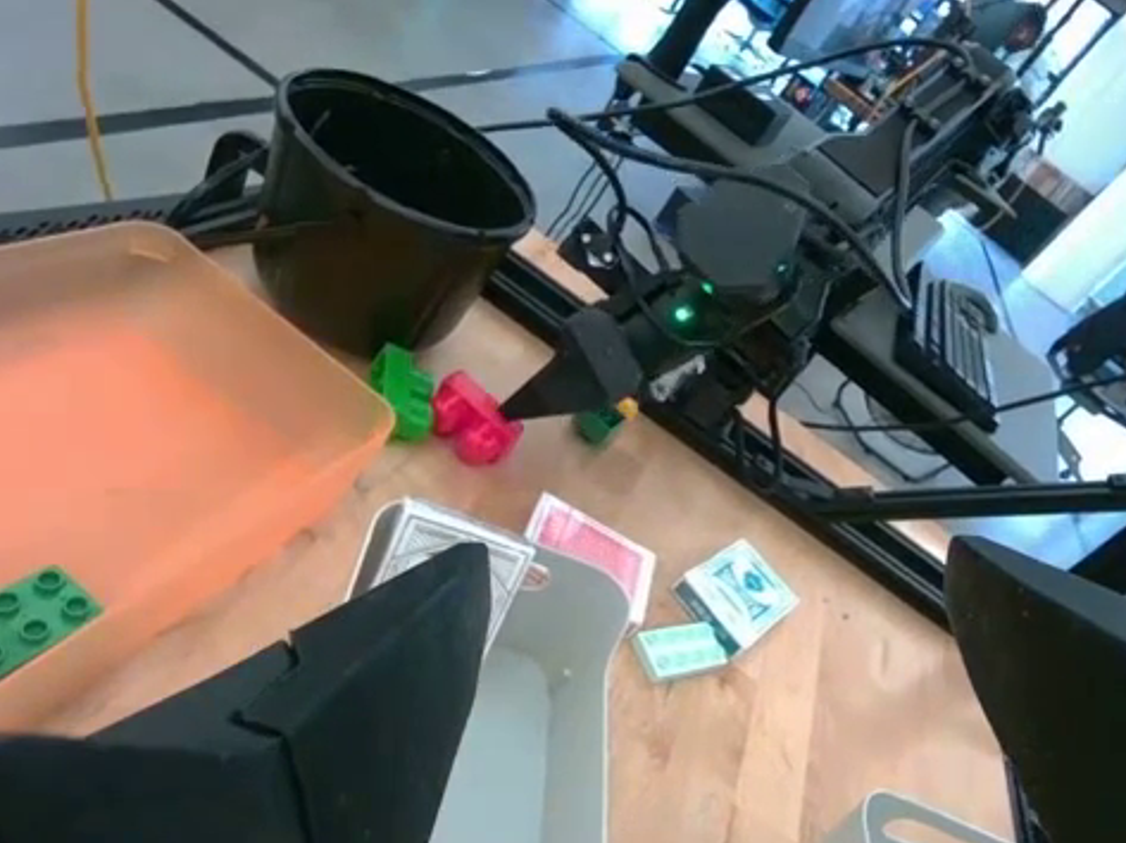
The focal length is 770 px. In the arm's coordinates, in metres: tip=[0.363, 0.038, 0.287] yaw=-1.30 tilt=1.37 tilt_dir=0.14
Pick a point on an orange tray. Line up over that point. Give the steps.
Orange tray: pixel (91, 446)
Spot straight below the gripper: below the image
Offset right in the image ~ -0.169 m
Offset up in the image ~ 0.237 m
Image right, in the arm's axes = (cos(yaw), sin(yaw)) = (cos(-1.30), sin(-1.30)) = (0.267, -0.964)
Image up, in the arm's axes = (-sin(yaw), cos(yaw)) = (0.964, 0.267)
Move = offset right * image right + offset up * image up = -0.169 * (0.267, -0.964) + 0.237 * (0.964, 0.267) = (0.183, 0.226) m
Goal = tip + move = (0.363, 0.038) + (0.183, 0.226) = (0.546, 0.264) m
Length of the move = sqrt(0.183**2 + 0.226**2) = 0.291 m
Lined up already (within 0.02 m)? 0.291 >= 0.02, so no
